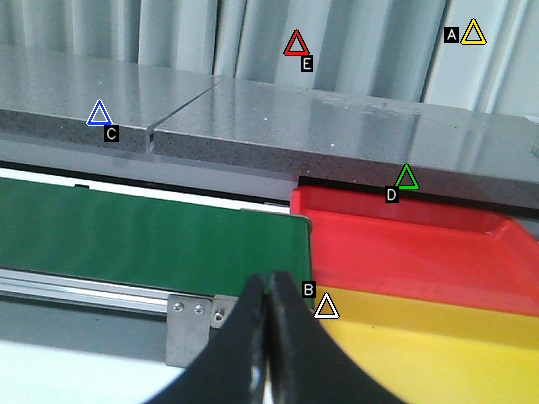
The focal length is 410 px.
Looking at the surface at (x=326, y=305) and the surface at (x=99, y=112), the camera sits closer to the surface at (x=326, y=305).
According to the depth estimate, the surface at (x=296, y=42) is 1.188 m from the camera.
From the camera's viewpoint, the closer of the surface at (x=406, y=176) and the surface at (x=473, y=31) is the surface at (x=406, y=176).
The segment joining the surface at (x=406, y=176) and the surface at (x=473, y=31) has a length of 0.732 m.
